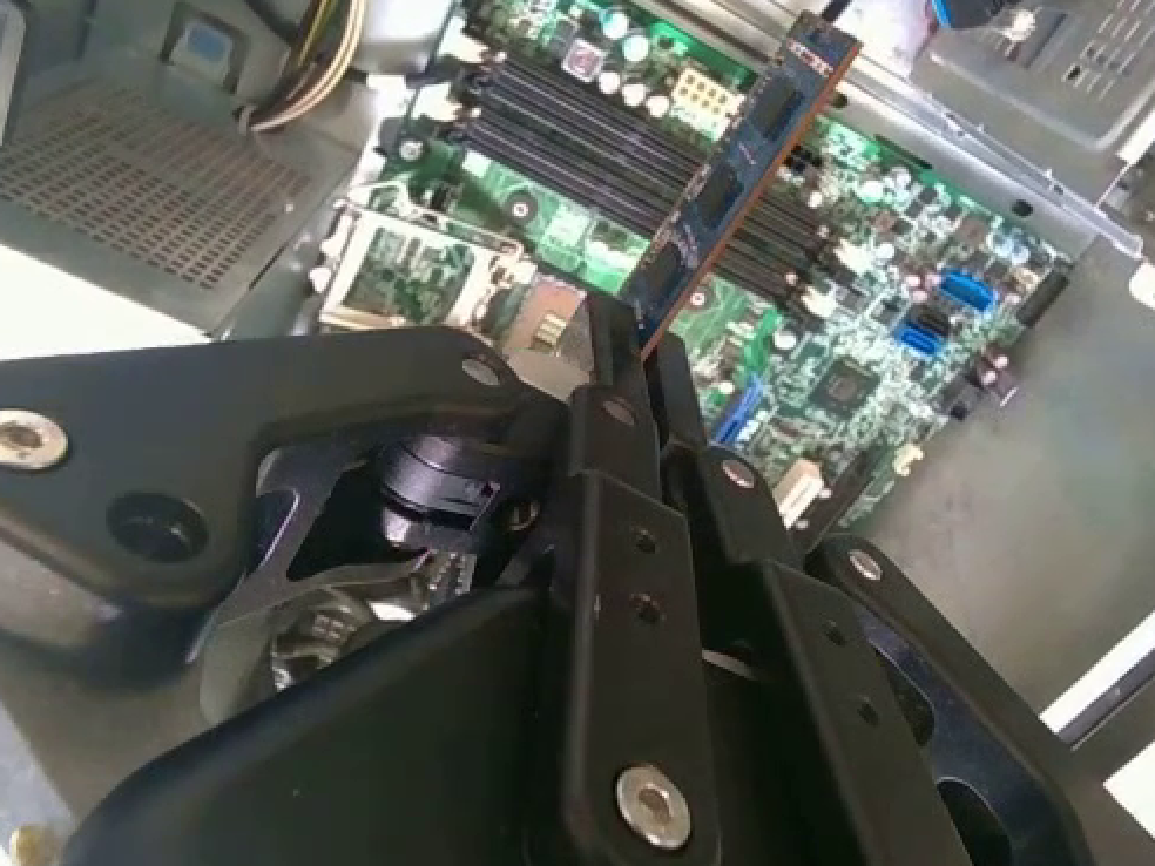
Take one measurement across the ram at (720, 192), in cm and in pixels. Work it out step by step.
Real size ≈ 5.3 cm
Endpoints: (637, 311), (834, 31)
Size in the image = √((834 − 637)² + (311 − 31)²) = 342 px
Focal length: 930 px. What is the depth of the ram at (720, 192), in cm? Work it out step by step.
Distance from the camera = focal length × real size ÷ size in the image = 930 × 5.3 ÷ 342 = 14.4 cm
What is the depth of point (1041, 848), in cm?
8.6
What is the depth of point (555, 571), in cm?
9.0
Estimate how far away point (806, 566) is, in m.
0.117
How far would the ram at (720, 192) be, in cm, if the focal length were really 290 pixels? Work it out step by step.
Distance from the camera = focal length × real size ÷ size in the image = 290 × 5.3 ÷ 342 = 4.5 cm
